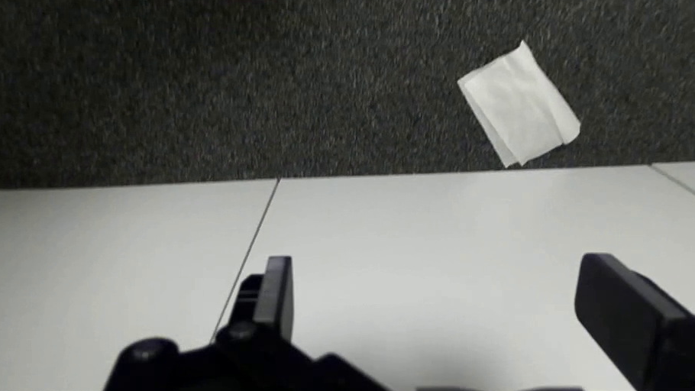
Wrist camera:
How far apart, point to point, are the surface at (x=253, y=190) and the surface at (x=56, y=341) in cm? The distance of the surface at (x=253, y=190) from the surface at (x=56, y=341) is about 41.4 centimetres.
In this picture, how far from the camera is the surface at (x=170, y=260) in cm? Along the camera's viewing axis, the surface at (x=170, y=260) is 63.4 centimetres out.
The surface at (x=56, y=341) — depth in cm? From the look of it, the surface at (x=56, y=341) is 48.9 centimetres from the camera.
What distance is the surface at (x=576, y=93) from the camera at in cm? The camera is separated from the surface at (x=576, y=93) by 96.6 centimetres.
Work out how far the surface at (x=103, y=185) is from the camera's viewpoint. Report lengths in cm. The surface at (x=103, y=185) sits 105.4 centimetres from the camera.
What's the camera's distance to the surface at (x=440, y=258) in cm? The surface at (x=440, y=258) has a depth from the camera of 60.5 centimetres.
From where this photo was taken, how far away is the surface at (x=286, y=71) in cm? The camera depth at the surface at (x=286, y=71) is 96.2 centimetres.
